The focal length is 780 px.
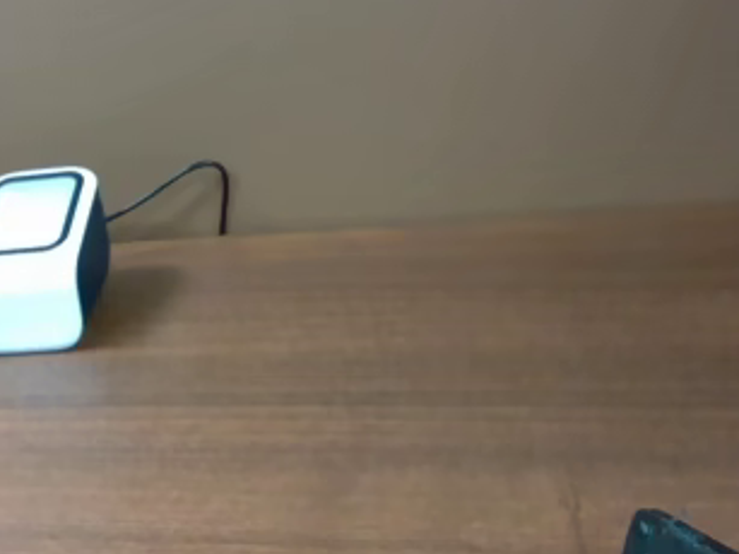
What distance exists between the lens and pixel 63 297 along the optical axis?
0.470 m

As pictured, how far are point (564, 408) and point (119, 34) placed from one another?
1.328ft

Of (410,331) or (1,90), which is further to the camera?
(1,90)

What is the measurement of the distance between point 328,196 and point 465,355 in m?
0.214

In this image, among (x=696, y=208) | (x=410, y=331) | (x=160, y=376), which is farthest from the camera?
(x=696, y=208)

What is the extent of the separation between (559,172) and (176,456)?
368 millimetres

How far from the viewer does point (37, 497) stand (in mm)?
367

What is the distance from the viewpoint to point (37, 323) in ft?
1.566

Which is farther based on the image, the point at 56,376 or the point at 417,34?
the point at 417,34

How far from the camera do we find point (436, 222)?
0.625m

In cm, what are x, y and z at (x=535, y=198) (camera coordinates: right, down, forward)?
(12.4, -6.0, 62.4)

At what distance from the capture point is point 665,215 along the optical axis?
1.988 ft

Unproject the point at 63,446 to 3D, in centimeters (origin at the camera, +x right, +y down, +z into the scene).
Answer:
(-16.4, 9.1, 40.1)

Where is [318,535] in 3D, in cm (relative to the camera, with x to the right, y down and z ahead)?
(-2.3, 11.2, 34.2)

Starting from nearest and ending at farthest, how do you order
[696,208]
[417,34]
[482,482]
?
1. [482,482]
2. [417,34]
3. [696,208]

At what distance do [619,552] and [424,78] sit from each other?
1.183ft

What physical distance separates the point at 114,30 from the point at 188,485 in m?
0.358

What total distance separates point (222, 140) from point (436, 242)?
182 millimetres

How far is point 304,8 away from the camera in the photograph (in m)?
0.555

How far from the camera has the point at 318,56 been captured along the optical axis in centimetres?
57.2

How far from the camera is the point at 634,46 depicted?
0.572 metres

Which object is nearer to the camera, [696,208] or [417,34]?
[417,34]

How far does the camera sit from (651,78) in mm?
582
